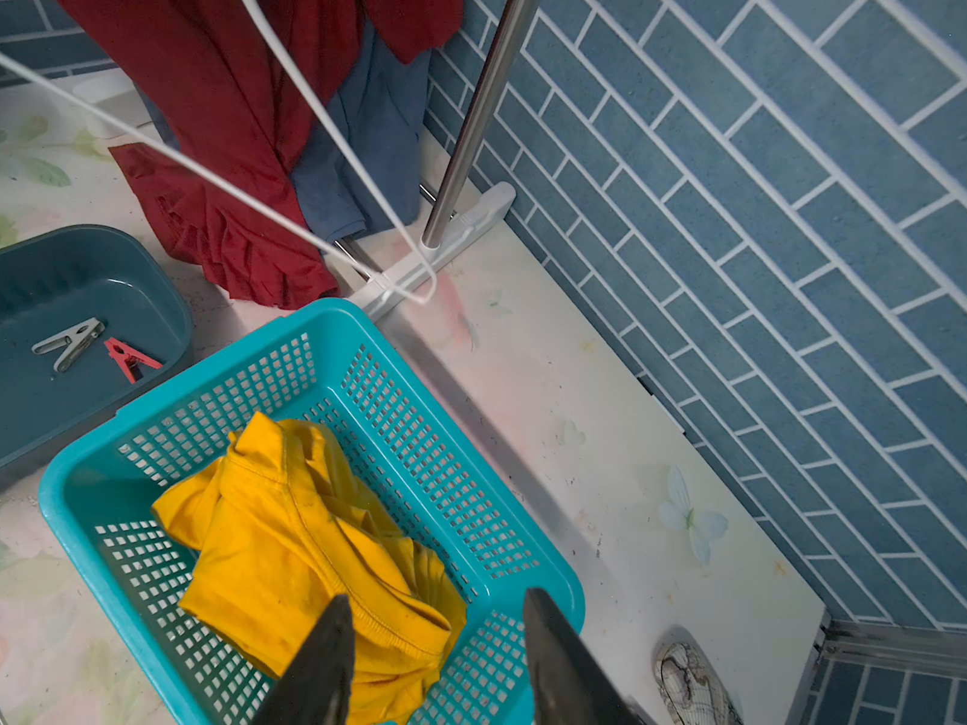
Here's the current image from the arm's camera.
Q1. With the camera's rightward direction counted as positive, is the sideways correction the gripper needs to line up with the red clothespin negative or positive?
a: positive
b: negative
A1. b

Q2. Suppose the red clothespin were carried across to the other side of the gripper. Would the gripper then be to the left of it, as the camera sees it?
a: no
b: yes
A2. b

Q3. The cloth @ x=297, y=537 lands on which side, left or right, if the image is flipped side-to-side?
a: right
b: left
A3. a

